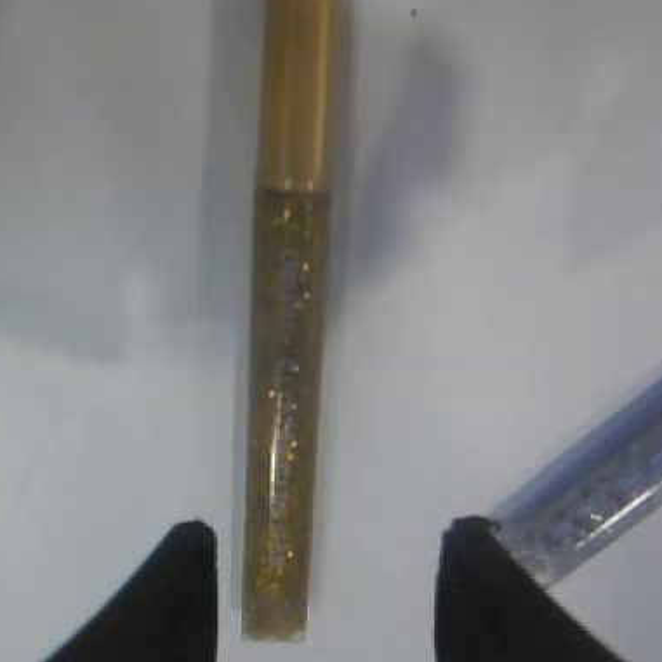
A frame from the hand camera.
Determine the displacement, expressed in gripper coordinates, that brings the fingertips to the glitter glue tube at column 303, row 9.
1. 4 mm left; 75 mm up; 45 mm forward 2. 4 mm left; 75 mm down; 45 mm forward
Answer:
1. 4 mm left; 75 mm up; 45 mm forward
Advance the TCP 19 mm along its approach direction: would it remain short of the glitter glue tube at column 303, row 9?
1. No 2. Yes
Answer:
2. Yes
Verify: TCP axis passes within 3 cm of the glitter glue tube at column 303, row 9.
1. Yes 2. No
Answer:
2. No
